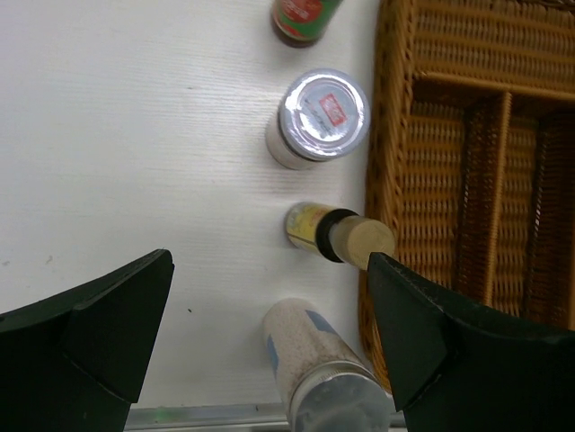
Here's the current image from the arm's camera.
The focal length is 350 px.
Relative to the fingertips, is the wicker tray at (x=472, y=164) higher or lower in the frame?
higher

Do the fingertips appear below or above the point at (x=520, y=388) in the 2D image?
above

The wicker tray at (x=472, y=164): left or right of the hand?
right

